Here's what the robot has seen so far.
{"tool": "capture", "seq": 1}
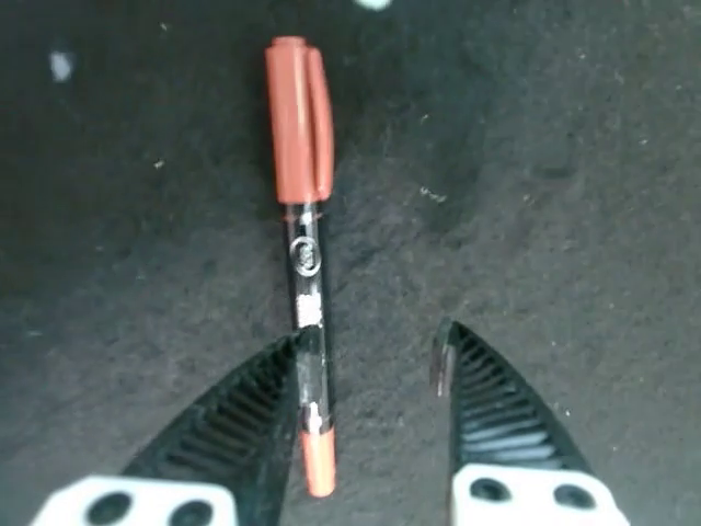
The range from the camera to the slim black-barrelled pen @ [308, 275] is 15 cm.
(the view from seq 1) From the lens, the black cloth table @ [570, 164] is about 16 cm away.
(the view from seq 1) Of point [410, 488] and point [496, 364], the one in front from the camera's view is point [496, 364].
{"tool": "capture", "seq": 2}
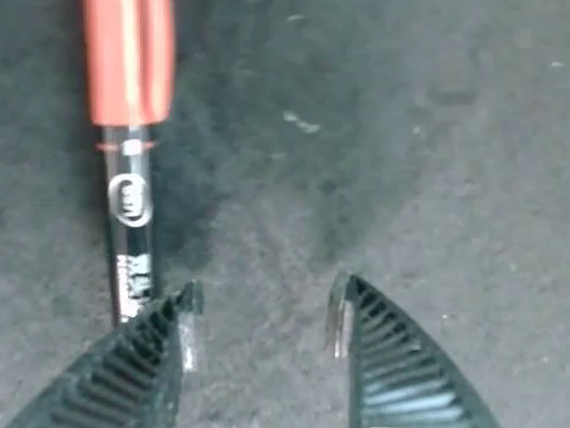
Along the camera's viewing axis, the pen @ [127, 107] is 11 cm out.
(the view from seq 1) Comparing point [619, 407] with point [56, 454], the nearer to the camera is point [56, 454].
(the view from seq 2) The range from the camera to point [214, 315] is 14 cm.
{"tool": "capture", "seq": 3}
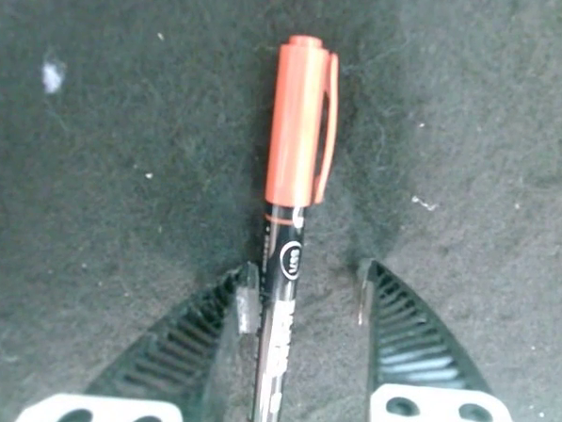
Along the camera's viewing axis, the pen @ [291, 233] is 12 cm out.
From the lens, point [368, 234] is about 13 cm away.
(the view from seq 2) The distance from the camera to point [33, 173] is 12 cm.
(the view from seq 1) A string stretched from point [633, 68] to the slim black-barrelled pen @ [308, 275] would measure 12 cm.
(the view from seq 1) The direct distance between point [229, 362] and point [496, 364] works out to 9 cm.
